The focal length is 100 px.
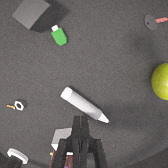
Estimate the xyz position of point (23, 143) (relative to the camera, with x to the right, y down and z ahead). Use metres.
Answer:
(-0.183, 0.176, 0.222)

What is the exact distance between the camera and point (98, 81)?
151 millimetres

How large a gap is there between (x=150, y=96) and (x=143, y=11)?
148 millimetres

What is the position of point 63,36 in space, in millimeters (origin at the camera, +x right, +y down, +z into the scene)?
(-25, -64, 121)

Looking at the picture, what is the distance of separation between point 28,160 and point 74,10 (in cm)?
49.5

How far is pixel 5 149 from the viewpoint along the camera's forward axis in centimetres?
25.9

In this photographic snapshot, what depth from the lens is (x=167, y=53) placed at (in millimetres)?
130

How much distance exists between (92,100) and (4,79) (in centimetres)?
17.2

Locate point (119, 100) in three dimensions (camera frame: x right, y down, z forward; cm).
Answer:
(6.1, 2.8, 16.4)

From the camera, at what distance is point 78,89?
0.156 m

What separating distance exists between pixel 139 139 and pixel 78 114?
0.184 metres

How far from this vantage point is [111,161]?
0.251 meters

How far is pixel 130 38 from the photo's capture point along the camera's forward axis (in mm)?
127

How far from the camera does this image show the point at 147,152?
24.2 centimetres

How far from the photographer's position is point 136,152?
235 millimetres

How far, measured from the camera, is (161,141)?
224 mm
